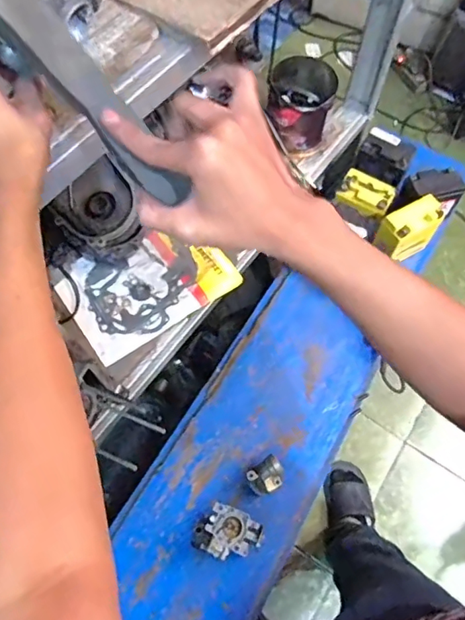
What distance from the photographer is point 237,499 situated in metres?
0.860

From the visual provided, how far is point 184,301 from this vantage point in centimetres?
99.6

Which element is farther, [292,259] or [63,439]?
[292,259]

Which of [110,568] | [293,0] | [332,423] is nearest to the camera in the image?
[110,568]

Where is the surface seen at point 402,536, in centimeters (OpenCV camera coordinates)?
(43.7, 58.3, 131.3)

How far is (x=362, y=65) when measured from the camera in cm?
119.4

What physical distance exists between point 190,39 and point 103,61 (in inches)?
3.32

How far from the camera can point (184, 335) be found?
3.245 ft

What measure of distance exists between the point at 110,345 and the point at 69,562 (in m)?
0.693

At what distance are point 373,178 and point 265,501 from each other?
0.683 m

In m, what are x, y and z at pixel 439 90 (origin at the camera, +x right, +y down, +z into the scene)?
(0.772, -0.816, 1.894)

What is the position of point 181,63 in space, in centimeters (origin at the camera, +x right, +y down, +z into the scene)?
(-4.8, -23.1, 47.9)

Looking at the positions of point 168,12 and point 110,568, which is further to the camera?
point 168,12

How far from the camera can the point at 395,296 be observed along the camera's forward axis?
0.359 metres

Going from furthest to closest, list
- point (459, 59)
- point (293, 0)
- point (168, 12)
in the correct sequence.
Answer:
1. point (293, 0)
2. point (459, 59)
3. point (168, 12)

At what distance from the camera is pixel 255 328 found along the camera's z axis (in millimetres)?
1007

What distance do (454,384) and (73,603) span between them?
279mm

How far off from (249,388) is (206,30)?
24.62 inches

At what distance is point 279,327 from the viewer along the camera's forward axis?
1.011 m

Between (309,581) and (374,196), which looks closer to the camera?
(374,196)

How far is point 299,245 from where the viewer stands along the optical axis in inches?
14.06

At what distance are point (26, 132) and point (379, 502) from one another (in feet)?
4.135

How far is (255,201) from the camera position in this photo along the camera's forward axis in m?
0.344
